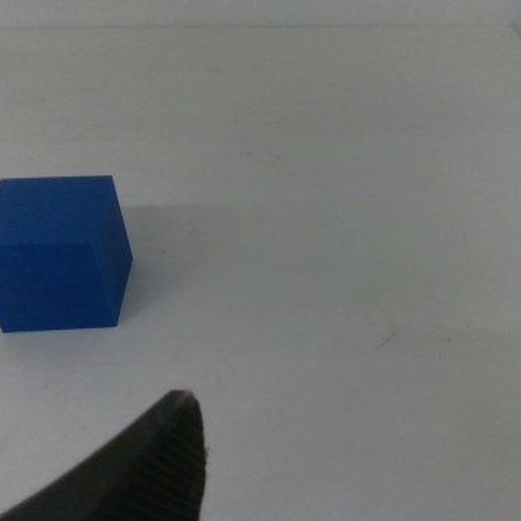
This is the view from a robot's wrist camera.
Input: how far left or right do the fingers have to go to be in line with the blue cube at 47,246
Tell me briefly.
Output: Just about 12.9 centimetres left.
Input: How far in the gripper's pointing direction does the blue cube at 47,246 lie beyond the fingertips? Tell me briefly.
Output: 15.6 centimetres.
